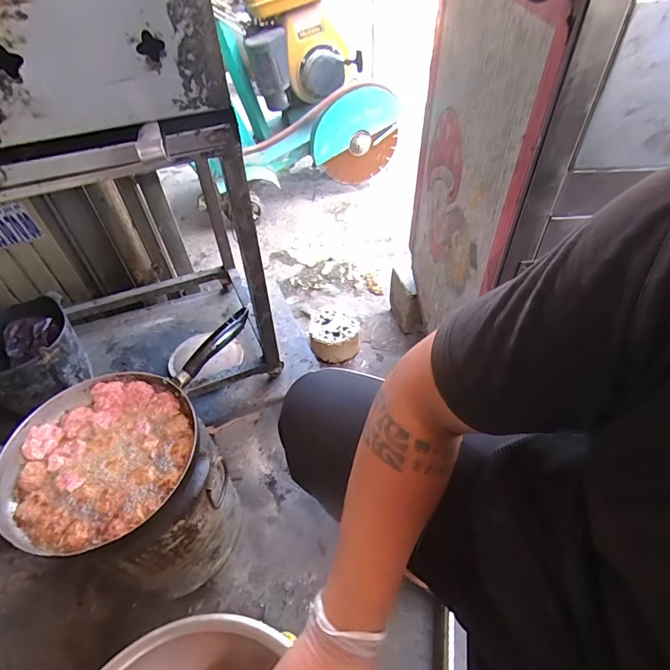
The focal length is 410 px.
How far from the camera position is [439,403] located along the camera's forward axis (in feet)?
1.133

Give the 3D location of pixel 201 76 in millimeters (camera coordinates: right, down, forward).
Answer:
(-169, -326, 521)

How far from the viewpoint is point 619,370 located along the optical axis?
0.669ft

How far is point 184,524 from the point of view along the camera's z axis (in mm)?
641

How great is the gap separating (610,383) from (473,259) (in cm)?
38.5

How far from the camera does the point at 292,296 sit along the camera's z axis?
4.935 ft

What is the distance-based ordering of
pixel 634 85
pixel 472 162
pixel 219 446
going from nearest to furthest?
pixel 634 85, pixel 472 162, pixel 219 446

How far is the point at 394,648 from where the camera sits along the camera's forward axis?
727 mm

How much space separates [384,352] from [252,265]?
0.605 m

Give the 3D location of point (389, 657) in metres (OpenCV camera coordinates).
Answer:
(0.094, 0.561, 0.720)

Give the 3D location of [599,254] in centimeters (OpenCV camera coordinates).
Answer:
(13.3, -4.1, 20.8)

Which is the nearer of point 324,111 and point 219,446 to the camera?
point 219,446

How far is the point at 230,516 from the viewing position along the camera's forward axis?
81.4 cm

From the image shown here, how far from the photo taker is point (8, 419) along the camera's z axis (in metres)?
0.905

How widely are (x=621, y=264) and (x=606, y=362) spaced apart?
0.161 feet

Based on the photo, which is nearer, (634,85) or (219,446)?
(634,85)

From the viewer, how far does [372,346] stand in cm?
125.7

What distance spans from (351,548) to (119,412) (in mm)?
507

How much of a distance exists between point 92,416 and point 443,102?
0.844 meters

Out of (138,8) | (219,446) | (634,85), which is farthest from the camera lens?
(219,446)

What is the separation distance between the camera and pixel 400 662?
71.8 centimetres

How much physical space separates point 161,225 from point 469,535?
1041 mm
